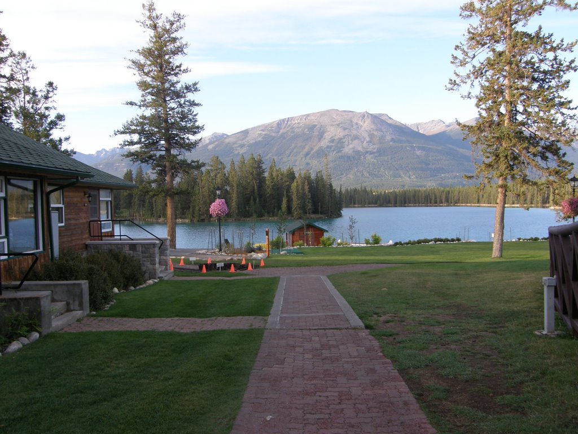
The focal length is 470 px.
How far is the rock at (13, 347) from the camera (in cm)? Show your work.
Edges: (4, 353), (20, 342)
Physical size ≈ 26.1 cm
Apparent size = √((20 − 4)² + (353 − 342)²) = 19 px
Distance from the camera = focal length × physical size ÷ apparent size = 470 × 26.1 ÷ 19 = 645.6 cm
